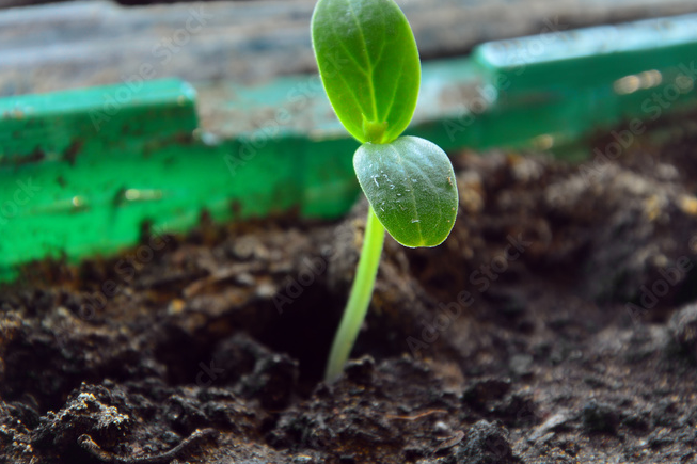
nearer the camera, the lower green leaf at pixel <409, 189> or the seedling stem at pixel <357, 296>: the lower green leaf
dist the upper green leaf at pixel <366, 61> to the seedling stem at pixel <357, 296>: 4.3 cm
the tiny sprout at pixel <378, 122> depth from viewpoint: 17.8 cm
